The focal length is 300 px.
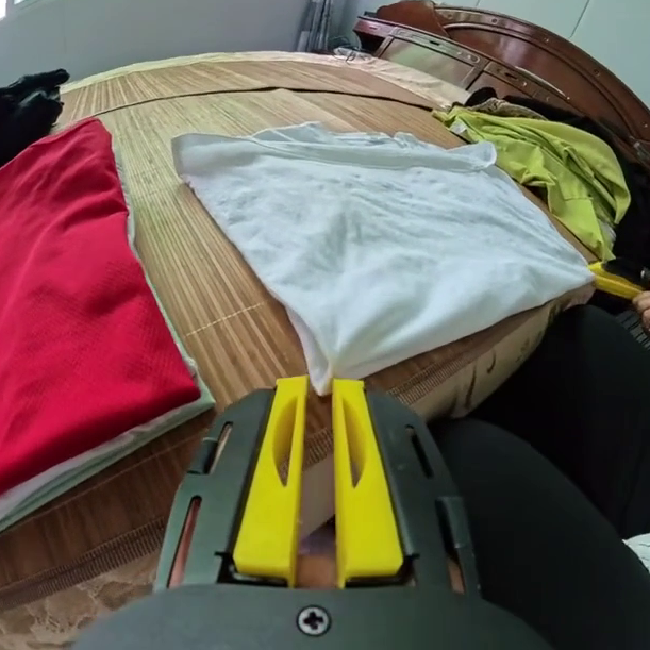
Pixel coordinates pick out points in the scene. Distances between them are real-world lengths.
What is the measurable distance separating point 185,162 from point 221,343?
0.33 meters

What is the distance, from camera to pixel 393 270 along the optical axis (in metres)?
0.31

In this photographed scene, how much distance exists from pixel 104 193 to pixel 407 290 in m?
0.34

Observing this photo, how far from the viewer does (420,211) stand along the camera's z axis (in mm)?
439

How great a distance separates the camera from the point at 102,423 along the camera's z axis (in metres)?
0.14

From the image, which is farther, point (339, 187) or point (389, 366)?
point (339, 187)

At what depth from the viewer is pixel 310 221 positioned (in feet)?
1.08

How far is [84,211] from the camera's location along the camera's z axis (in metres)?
0.25

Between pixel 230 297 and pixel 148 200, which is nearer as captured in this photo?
pixel 230 297

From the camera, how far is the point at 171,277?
0.28 m

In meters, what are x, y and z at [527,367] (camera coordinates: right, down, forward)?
(0.324, 0.054, 0.417)

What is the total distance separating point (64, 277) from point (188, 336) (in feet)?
0.40

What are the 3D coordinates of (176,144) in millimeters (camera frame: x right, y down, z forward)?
(-218, -287, 390)

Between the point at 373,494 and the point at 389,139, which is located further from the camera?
the point at 389,139

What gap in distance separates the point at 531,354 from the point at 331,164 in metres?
0.45

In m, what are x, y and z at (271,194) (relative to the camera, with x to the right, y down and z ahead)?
(-0.064, -0.165, 0.360)

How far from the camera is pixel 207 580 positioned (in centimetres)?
4.5

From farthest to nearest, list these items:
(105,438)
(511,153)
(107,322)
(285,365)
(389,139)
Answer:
(511,153) → (389,139) → (285,365) → (107,322) → (105,438)

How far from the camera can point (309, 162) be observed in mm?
449

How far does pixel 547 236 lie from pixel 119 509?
0.77 m

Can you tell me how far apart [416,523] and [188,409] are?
180mm

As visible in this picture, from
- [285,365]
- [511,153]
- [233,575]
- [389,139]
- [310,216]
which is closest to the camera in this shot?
[233,575]

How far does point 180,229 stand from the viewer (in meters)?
0.33
